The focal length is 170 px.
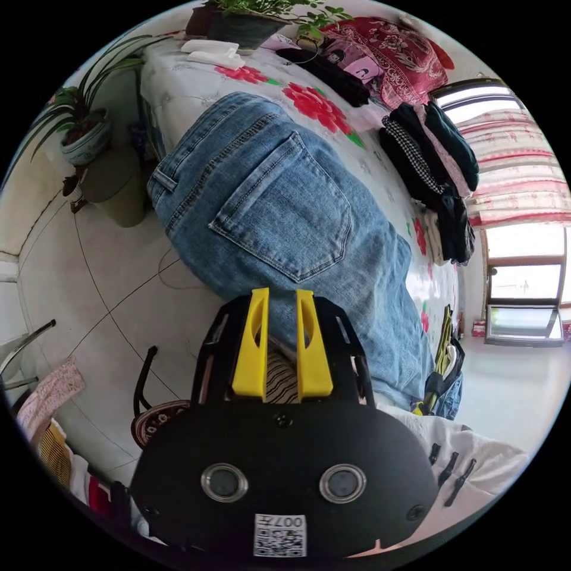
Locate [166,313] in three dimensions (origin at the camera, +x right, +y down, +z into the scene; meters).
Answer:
(-0.636, 0.124, 0.730)

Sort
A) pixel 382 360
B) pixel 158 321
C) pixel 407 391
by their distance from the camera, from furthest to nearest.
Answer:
pixel 158 321 → pixel 407 391 → pixel 382 360

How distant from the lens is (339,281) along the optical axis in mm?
180

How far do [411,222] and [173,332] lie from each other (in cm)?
114.3

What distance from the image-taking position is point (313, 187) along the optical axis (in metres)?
0.15

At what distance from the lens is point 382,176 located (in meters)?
0.34

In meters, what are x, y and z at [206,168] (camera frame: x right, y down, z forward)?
(-0.076, -0.114, 0.120)

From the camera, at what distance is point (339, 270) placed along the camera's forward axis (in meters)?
0.18

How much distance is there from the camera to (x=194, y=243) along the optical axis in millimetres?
145

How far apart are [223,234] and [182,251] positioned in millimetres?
54

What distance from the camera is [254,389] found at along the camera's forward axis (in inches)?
2.38

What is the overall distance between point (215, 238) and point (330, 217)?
118 mm

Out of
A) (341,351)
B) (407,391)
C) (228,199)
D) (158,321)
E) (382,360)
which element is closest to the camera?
(341,351)

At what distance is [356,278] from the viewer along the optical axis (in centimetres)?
18.8

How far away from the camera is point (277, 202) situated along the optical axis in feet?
0.47

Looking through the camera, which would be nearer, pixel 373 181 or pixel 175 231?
pixel 175 231

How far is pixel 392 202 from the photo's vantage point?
1.142 ft

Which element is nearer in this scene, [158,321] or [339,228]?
[339,228]

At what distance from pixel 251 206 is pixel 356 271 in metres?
0.14

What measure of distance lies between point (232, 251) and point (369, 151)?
1.487 ft

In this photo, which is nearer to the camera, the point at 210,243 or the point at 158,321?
the point at 210,243

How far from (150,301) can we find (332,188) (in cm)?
94.8

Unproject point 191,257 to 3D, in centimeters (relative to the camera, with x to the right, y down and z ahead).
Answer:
(-9.8, -3.3, 15.2)
